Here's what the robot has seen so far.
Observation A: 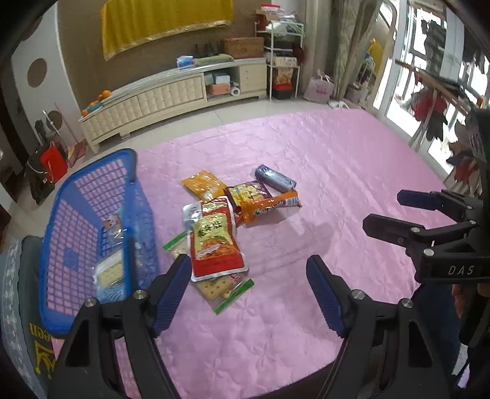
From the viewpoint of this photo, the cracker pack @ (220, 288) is 0.224 metres away.
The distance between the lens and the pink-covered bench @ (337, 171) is 0.369 metres.
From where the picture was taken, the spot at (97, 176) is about 0.237 metres away.
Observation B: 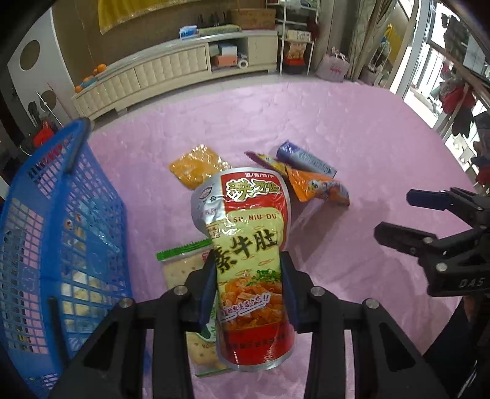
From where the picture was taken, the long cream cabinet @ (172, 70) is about 1.032 metres away.
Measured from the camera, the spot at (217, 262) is 0.091 metres away.
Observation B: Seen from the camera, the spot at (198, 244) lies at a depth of 0.173 metres.
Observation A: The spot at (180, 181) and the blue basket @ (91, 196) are 0.186 metres apart.
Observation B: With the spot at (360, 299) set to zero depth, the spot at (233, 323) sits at -0.066 metres.
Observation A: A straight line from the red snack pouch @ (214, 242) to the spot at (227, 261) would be 0.033 metres long.
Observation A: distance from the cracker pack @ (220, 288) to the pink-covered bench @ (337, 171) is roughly 0.325 metres
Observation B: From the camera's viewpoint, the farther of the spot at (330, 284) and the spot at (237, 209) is the spot at (330, 284).
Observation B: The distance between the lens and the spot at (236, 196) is 0.114 metres.
